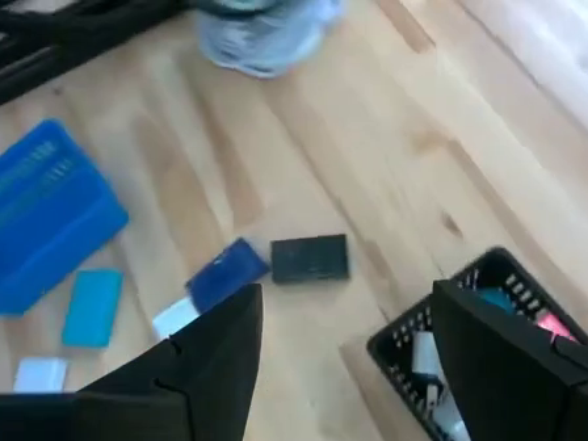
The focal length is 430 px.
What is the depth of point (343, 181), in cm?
37.6
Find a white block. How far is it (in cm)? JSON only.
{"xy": [42, 372], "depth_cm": 34.0}
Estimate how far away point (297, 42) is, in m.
0.419
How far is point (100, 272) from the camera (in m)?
0.366
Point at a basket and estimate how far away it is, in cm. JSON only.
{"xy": [26, 218], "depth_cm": 41.1}
